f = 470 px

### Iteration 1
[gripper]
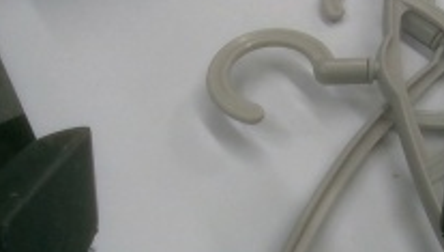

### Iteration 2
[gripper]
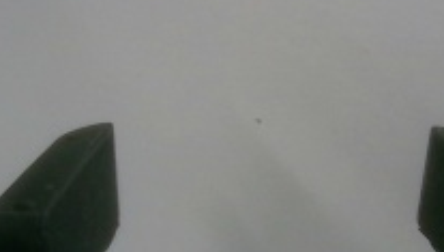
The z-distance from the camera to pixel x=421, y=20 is 22.3 centimeters.
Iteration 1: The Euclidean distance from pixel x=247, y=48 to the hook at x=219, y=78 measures 2.7 centimeters.
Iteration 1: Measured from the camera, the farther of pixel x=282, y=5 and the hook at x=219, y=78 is pixel x=282, y=5.
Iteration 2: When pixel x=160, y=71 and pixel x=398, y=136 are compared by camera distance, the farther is pixel x=160, y=71.
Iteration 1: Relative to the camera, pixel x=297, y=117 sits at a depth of 23.7 centimeters.
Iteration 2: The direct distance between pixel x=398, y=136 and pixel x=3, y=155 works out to 17.4 centimeters.
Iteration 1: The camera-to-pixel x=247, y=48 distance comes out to 25.0 centimeters.
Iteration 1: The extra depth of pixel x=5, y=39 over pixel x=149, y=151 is 7.2 centimeters.
